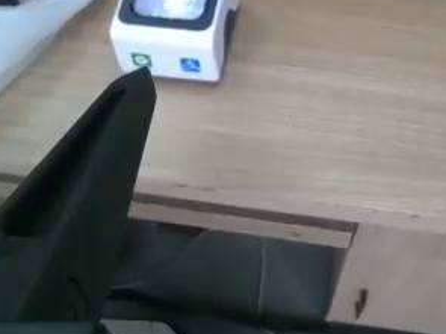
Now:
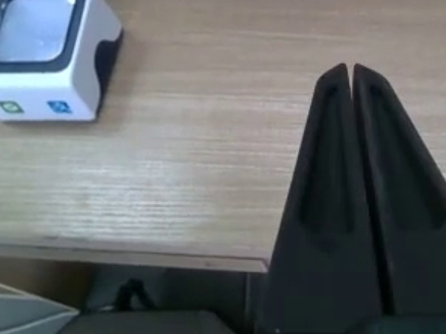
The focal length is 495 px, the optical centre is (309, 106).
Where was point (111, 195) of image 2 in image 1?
[236, 153]
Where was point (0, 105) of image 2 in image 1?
[132, 56]
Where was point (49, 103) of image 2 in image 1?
[181, 60]
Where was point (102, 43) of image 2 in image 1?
[229, 11]
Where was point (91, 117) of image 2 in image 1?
[216, 79]
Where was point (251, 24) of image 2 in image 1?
[361, 13]
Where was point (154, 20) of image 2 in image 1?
out of view
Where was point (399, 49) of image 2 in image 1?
out of view
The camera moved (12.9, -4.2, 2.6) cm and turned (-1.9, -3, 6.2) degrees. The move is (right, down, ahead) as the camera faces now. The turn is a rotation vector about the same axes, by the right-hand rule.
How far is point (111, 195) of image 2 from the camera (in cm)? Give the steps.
Same point in image 1: (236, 153)
Lens distortion: small
Corrected for the turn = (236, 153) rotated by (1.9, 3, -6.2) degrees = (267, 142)
Disparity in x = 267 - 111 = 156 px
Pixels from centre = 267 - 309 = -42 px
Depth = (focal length · move right - pixels from centre · move ahead) / disparity = (495 · 12.9 - (-42) · 2.6) / 156 = (6385.5 - (-109.2)) / 156 = 6494.7 / 156 = 41.6 cm
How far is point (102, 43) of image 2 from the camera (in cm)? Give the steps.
Same point in image 1: (229, 11)
Lens distortion: small
Corrected for the turn = (229, 11) rotated by (1.9, 3, -6.2) degrees = (244, 3)
Disparity in x = 244 - 102 = 142 px
Pixels from centre = 244 - 309 = -65 px
Depth = (focal length · move right - pixels from centre · move ahead) / disparity = (495 · 12.9 - (-65) · 2.6) / 142 = (6385.5 - (-169)) / 142 = 6554.5 / 142 = 46.2 cm
